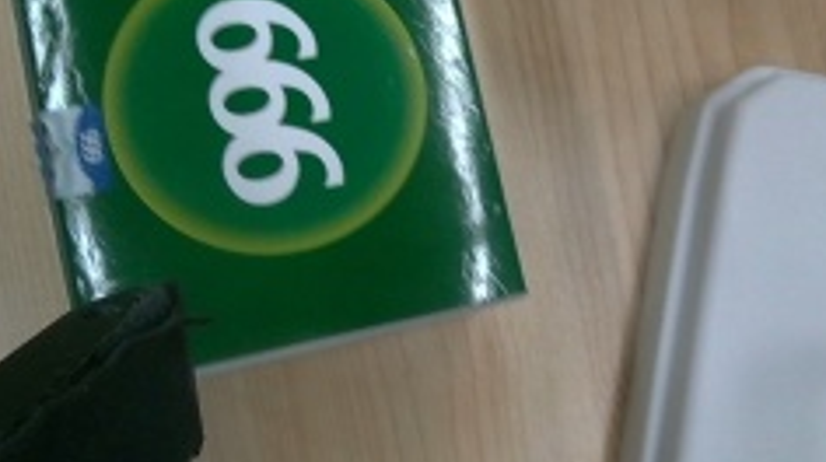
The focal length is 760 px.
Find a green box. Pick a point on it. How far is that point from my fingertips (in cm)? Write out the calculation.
Where the fingertips would meet: pixel (559, 309), depth ≈ 11.2 cm
Green box: pixel (267, 152), depth ≈ 13.0 cm
Forward = object depth - fingertip depth = 13.0 - 11.2 = 1.8 cm
Right of the fingertips ≈ -4.8 cm
Down from the fingertips ≈ -2.6 cm
Straight-line distance = √(forward² + right² + down²) = √(1.8² + (-4.8)² + (-2.6)²) = 5.7 cm
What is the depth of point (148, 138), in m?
0.13
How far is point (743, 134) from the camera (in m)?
0.20
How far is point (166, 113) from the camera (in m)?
0.13
